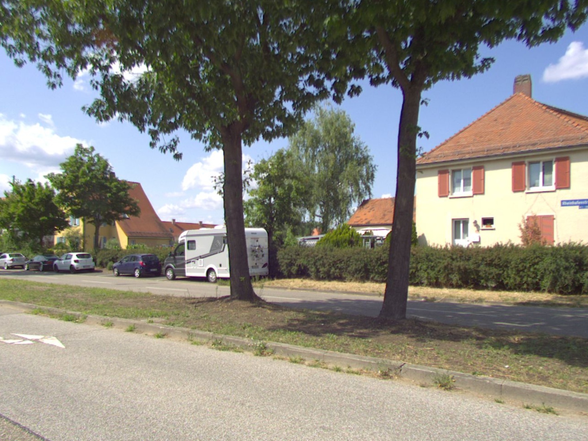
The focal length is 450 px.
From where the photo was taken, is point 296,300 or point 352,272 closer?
point 296,300

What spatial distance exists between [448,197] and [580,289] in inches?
420

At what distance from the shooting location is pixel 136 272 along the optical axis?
91.3 feet

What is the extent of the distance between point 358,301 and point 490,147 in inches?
554

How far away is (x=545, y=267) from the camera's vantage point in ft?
52.0

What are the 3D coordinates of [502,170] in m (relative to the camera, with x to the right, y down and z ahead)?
(10.62, -2.46, 24.42)

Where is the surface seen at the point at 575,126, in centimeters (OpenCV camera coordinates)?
(1354, -439, 2338)

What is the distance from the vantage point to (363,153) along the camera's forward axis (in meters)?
36.9

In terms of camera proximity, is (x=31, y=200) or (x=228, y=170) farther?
(x=31, y=200)

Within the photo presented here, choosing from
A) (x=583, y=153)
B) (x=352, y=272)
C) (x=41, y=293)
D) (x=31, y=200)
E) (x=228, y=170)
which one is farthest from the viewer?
(x=31, y=200)

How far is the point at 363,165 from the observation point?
36849mm

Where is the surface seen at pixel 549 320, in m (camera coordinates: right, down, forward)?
(5.78, 2.22, 10.80)

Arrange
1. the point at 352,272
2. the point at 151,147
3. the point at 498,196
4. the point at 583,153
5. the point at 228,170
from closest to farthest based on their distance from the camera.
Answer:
1. the point at 228,170
2. the point at 151,147
3. the point at 352,272
4. the point at 583,153
5. the point at 498,196

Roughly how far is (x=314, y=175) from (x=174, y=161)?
2491 centimetres

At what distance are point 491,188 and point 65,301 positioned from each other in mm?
21323

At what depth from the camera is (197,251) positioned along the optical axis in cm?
2419

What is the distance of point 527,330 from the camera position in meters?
8.99

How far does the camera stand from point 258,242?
23392 millimetres

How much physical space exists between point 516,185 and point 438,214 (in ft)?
13.5

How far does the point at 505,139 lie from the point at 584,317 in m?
15.5

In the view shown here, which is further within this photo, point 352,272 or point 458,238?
point 458,238

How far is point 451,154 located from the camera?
2618cm

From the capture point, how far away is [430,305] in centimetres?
1441
